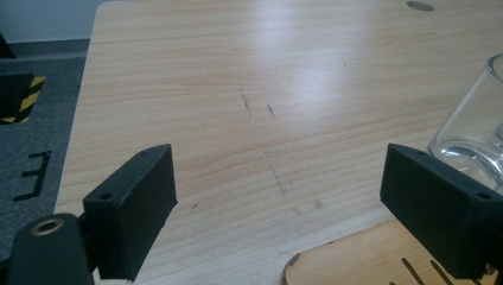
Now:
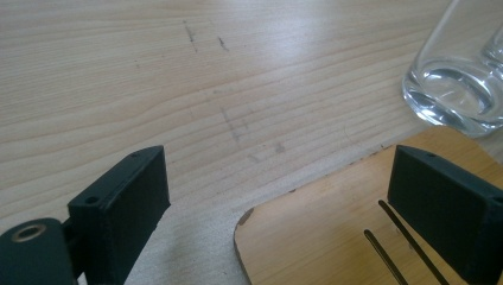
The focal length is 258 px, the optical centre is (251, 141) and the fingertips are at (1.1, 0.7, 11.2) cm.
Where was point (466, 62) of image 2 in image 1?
[479, 143]
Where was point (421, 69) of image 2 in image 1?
[439, 145]
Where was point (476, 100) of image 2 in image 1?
[488, 177]
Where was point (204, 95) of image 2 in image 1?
[257, 154]
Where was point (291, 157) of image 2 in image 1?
[328, 213]
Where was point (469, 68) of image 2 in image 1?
[481, 148]
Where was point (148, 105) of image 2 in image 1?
[213, 158]
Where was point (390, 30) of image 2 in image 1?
[413, 106]
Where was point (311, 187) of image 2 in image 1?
[345, 240]
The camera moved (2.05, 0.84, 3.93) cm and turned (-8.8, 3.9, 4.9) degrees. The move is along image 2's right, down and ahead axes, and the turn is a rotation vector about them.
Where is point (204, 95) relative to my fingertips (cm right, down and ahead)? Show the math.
Match in image 1: (257, 154)
Lens distortion: small
Corrected for the turn = (257, 154) rotated by (8.8, -3.9, -4.9) degrees = (239, 114)
Shift in x = 239 − 204 = 35 px
Pixels from centre = 239 − 251 = -12 px
Depth = (focal length × move right − pixels from centre × move ahead) ÷ shift = (258 × 2.05 − (-12) × 3.93) ÷ 35 = (528.9 − (-47.16)) ÷ 35 = 576.06 ÷ 35 = 16.5 cm
Right of the camera = (x − centre x) × depth ÷ focal length = (204 − 251) × 16.5 ÷ 258 = -3.0 cm
Down from the camera = (y − centre y) × depth ÷ focal length = (95 − 141) × 16.5 ÷ 258 = -2.9 cm
Offset = (right, down, depth) − fingertips = (-3.0, -2.9, 16.5) − (1.1, 0.7, 11.2) = (-4.1, -3.6, 5.3) cm
Between the fingers? no
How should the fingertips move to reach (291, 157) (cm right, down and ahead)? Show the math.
Match in image 1: (328, 213)
Lens distortion: small, but the parallax is too slight for a reliable depth
Depth by eye ≈ 14.3 cm
Right of the camera = (x − centre x) × depth ÷ focal length = (291 − 251) × 14.3 ÷ 258 = 2.2 cm
Down from the camera = (y − centre y) × depth ÷ focal length = (157 − 141) × 14.3 ÷ 258 = 0.9 cm
Offset = (right, down, depth) − fingertips = (2.2, 0.9, 14.3) − (1.1, 0.7, 11.2) = (1.1, 0.2, 3.1) cm
Between the fingers? no
